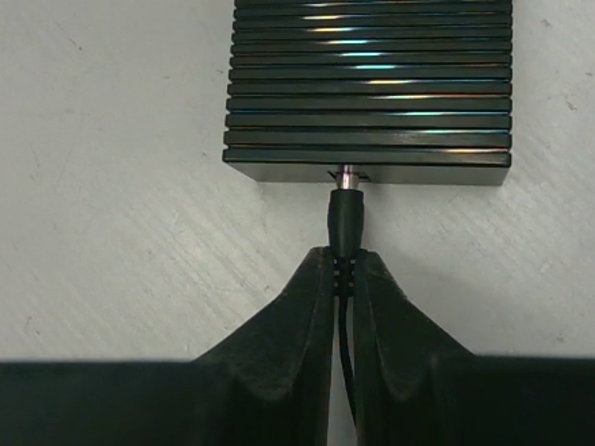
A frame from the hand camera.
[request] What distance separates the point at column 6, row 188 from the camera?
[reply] approx. 18.1 centimetres
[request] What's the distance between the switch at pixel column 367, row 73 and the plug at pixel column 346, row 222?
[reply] approx. 3.5 centimetres
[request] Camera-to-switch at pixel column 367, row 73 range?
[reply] approx. 12.8 centimetres
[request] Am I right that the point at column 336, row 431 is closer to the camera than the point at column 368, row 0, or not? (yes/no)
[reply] no
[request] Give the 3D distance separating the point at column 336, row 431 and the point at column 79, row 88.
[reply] approx. 12.2 centimetres
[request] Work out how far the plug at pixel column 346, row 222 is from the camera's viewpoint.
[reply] approx. 13.8 centimetres
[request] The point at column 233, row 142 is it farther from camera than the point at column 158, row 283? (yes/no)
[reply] no
